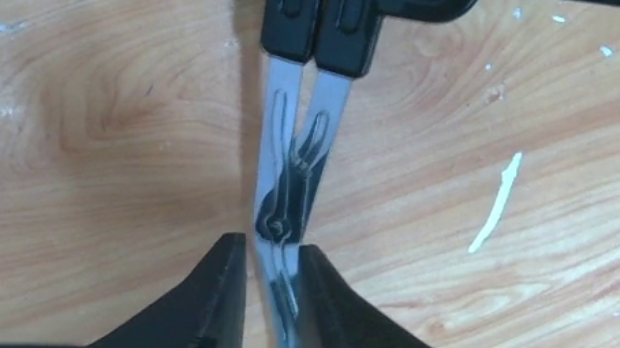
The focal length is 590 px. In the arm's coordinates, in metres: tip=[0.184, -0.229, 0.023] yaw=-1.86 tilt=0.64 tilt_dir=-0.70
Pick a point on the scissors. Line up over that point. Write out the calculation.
Scissors: pixel (327, 8)
Going straight down, the gripper lands at: (262, 244)
Gap right in the picture ~ 0.011 m
Gap up in the picture ~ 0.060 m
Picture right, in the arm's axes = (cos(yaw), sin(yaw)) = (cos(-1.86), sin(-1.86)) = (-0.285, -0.958)
Picture up, in the arm's axes = (-sin(yaw), cos(yaw)) = (0.958, -0.285)
Move = gap right * picture right + gap up * picture up = 0.011 * (-0.285, -0.958) + 0.060 * (0.958, -0.285) = (0.054, -0.028) m
Goal = tip + move = (0.184, -0.229) + (0.054, -0.028) = (0.238, -0.257) m
Length of the move = sqrt(0.054**2 + (-0.028)**2) = 0.061 m
Lined up to begin with (within 0.02 m)? 0.061 >= 0.02, so no
